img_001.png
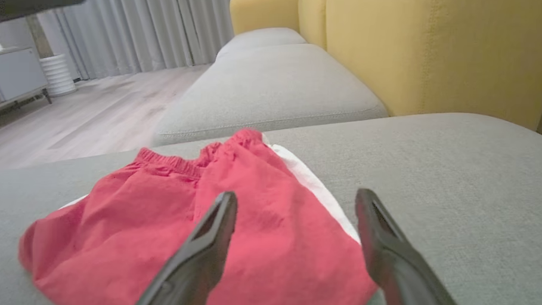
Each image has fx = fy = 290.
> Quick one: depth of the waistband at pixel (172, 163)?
30.2 cm
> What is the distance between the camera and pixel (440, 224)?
23.8 cm
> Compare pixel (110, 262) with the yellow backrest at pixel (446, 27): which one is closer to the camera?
Pixel (110, 262)
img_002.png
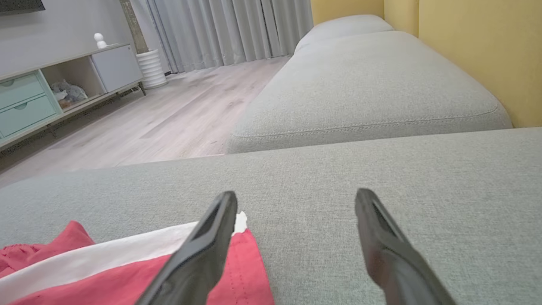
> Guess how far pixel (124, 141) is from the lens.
184.3 cm
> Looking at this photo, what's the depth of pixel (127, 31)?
333.8 cm
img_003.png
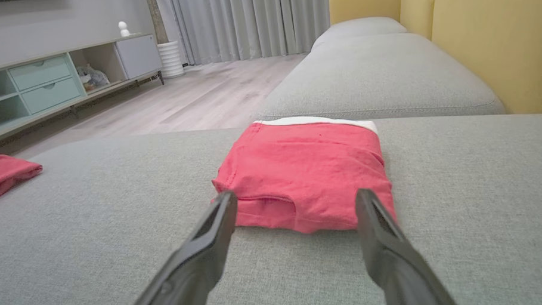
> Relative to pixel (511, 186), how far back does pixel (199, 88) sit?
245.7 cm
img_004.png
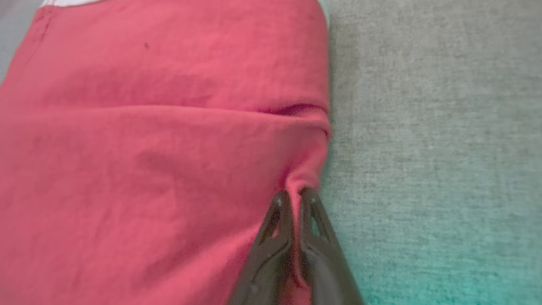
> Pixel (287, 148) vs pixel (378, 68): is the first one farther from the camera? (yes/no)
No
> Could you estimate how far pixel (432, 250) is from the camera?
9.1 cm
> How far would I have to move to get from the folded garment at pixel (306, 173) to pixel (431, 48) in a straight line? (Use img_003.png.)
99.4 cm
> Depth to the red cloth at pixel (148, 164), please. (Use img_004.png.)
10.1 cm
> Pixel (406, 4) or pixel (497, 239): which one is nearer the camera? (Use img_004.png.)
Pixel (497, 239)
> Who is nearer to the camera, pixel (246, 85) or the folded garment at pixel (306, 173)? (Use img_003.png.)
The folded garment at pixel (306, 173)
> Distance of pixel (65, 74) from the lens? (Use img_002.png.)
258.8 cm
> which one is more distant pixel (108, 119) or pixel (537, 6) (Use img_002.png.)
Pixel (108, 119)
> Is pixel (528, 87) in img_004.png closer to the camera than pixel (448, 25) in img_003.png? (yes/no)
Yes
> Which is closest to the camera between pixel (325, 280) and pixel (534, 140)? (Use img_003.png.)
Pixel (325, 280)
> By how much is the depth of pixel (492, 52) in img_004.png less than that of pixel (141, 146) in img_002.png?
159.0 cm
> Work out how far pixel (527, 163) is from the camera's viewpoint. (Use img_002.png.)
26.6 cm
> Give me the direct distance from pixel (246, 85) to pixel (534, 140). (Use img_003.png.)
231.2 cm
